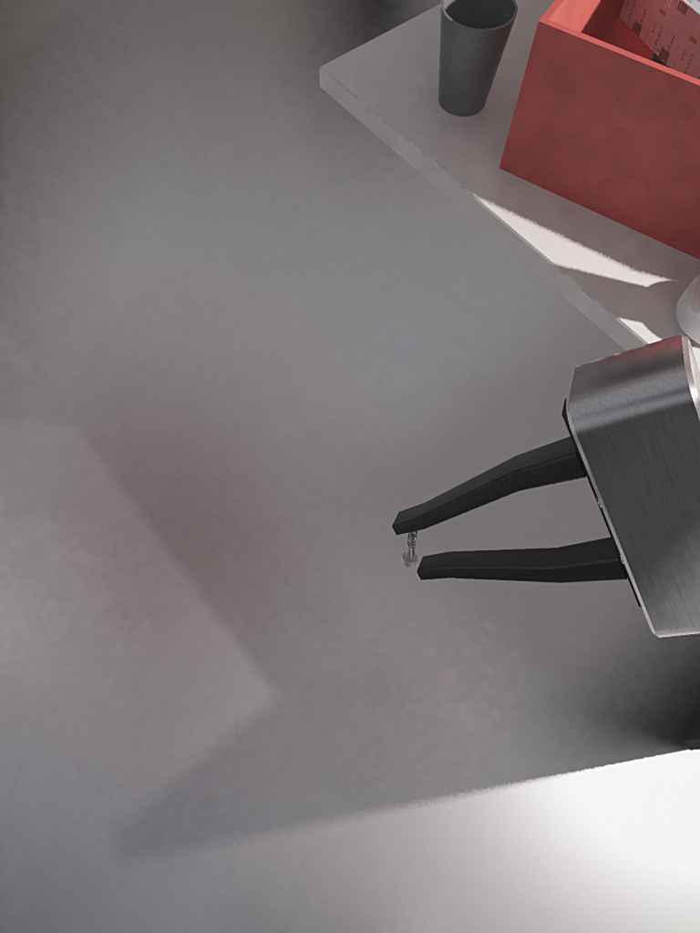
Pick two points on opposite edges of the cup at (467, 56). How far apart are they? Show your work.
Real size ≈ 6.8 cm
Edges: (439, 56), (500, 58)
Apparent size = sqrt((500 - 439)^2 + (58 - 56)^2) = 61 px
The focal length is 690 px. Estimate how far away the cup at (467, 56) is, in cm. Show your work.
Distance = focal length * real size / apparent size = 690 * 6.8 / 61 = 76.9 cm
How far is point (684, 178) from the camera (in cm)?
68.3
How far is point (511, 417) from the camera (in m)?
1.412
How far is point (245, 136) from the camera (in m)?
1.733
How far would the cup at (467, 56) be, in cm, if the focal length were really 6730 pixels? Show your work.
Distance = focal length * real size / apparent size = 6730 * 6.8 / 61 = 750.2 cm
